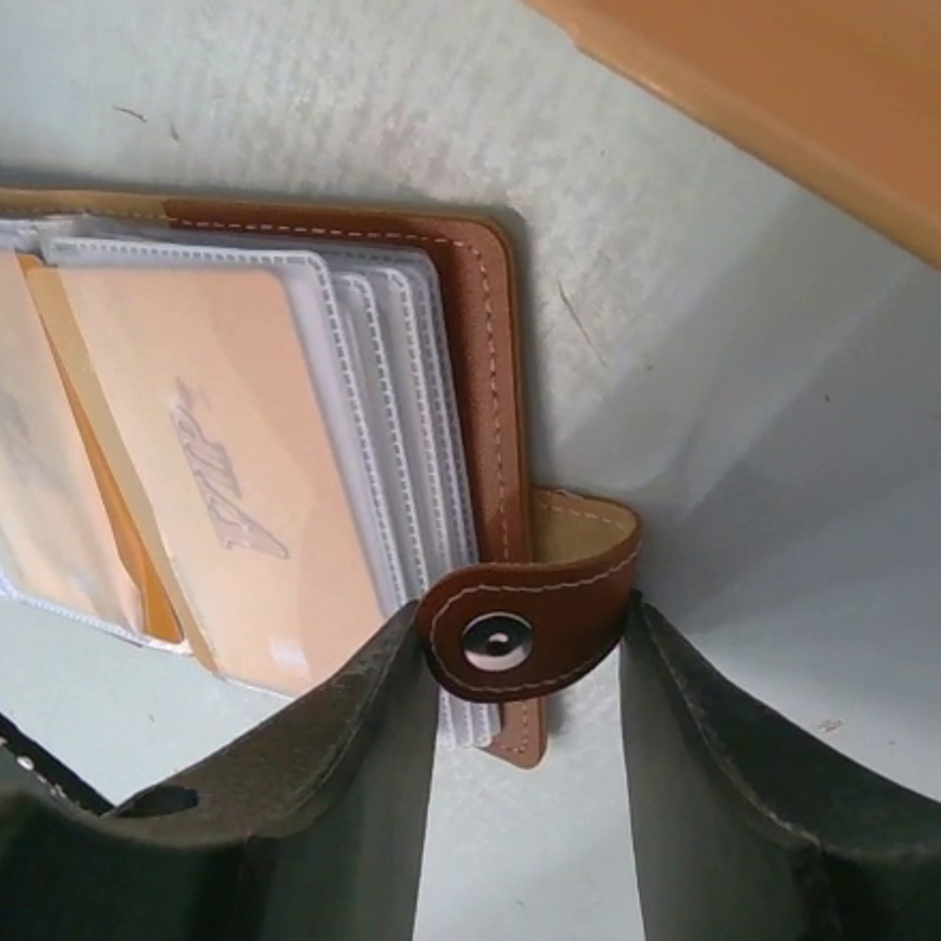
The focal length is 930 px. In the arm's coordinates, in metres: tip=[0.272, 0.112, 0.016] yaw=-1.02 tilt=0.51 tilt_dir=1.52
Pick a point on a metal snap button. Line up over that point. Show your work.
Metal snap button: pixel (495, 640)
Going straight down, the gripper lands at: (528, 618)
Offset right in the picture: about 0.002 m
Offset up in the picture: about 0.008 m (measured parallel to the ground, though from here the point appears below the landing spot)
Picture right, in the arm's axes = (cos(yaw), sin(yaw)) = (cos(-1.02), sin(-1.02)) = (0.523, -0.852)
Picture up, in the arm's axes = (-sin(yaw), cos(yaw)) = (0.852, 0.523)
Move = offset right * picture right + offset up * picture up = 0.002 * (0.523, -0.852) + 0.008 * (0.852, 0.523) = (0.008, 0.002) m
Target = tip + move = (0.272, 0.112) + (0.008, 0.002) = (0.280, 0.114) m
Length of the move = sqrt(0.008^2 + 0.002^2) = 0.008 m
Already lined up (within 0.02 m)? 0.008 < 0.02, so yes
